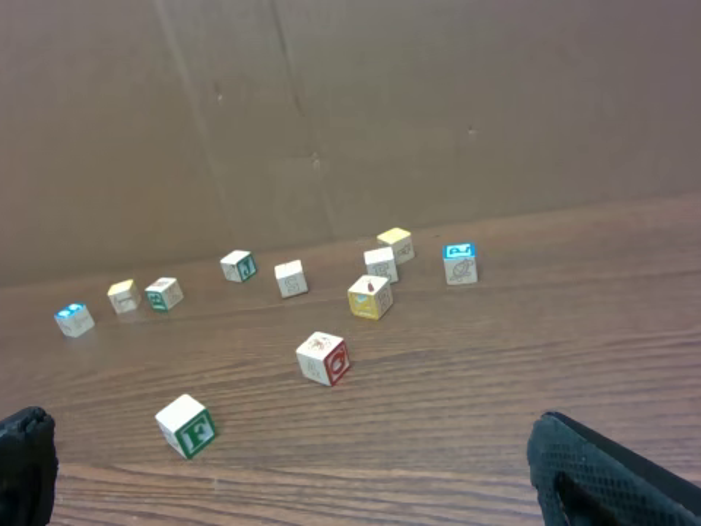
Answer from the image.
(1) Find the true width of the pale cube at (186,424). Roughly is fine. Tell me briefly.
Solution: Close to 4 cm.
(2) How far is the pale cube at (186,424) from me, looking through this camera? Roughly is fine. Tell me briefly.
Solution: Its depth is about 35 cm.
